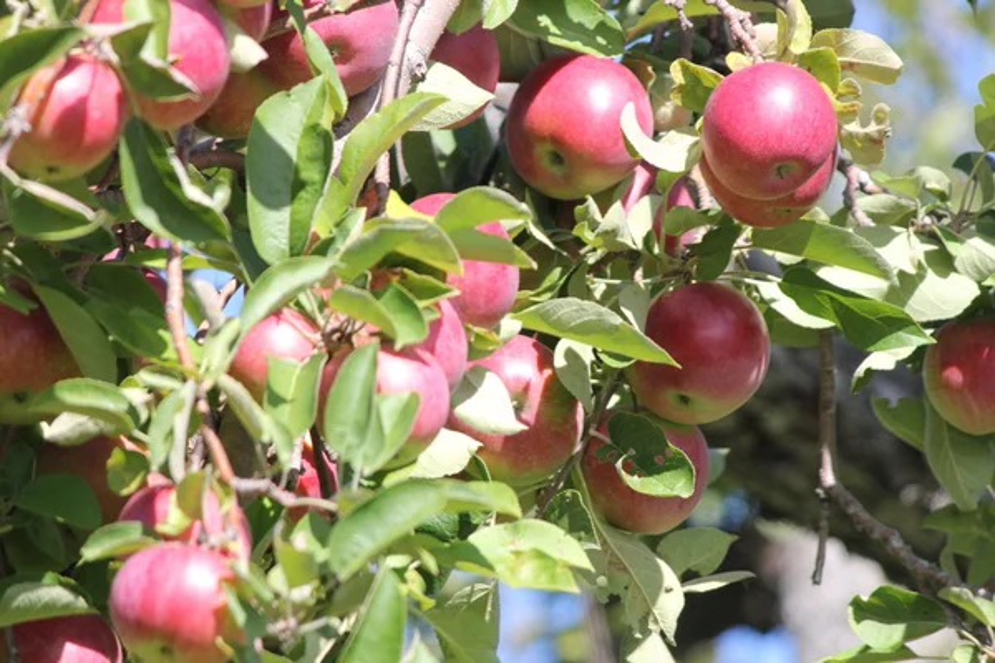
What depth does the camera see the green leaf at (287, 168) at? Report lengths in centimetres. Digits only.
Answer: 92.7
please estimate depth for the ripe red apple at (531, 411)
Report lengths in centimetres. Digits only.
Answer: 112.1
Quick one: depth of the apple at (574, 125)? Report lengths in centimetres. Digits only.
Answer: 120.6
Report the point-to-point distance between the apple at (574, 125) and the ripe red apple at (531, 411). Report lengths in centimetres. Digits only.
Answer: 17.6
